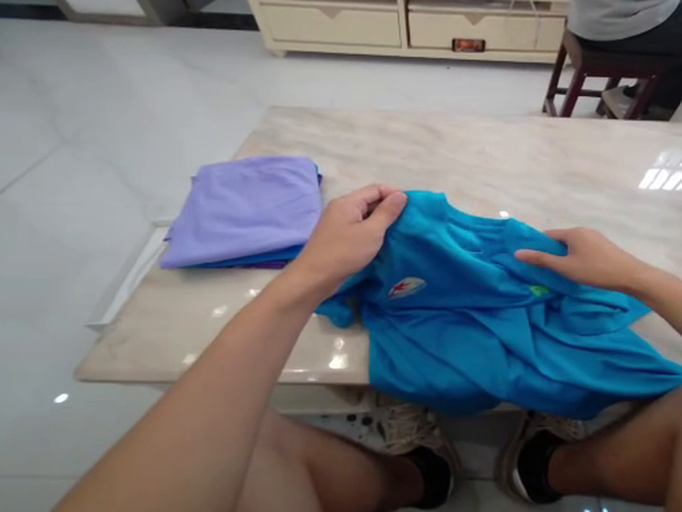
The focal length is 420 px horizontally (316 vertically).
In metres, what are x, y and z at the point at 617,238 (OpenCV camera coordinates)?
(0.418, -0.032, 0.563)

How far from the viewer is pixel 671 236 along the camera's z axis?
0.54 m

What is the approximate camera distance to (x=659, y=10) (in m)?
0.79

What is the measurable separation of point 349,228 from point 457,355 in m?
0.25

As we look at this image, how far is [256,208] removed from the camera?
2.184ft

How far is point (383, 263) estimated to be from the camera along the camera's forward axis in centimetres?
43.3

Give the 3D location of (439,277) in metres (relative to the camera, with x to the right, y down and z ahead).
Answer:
(0.105, 0.031, 0.455)

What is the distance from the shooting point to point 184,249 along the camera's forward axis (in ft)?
2.08

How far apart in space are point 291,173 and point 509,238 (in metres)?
0.36

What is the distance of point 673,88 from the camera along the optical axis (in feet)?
3.43

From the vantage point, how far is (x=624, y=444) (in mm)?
412

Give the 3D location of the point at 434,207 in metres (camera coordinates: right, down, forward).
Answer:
(0.087, -0.062, 0.396)

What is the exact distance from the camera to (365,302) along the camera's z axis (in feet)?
1.79

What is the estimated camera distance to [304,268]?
0.35 m

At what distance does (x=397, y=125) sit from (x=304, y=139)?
7.20 inches
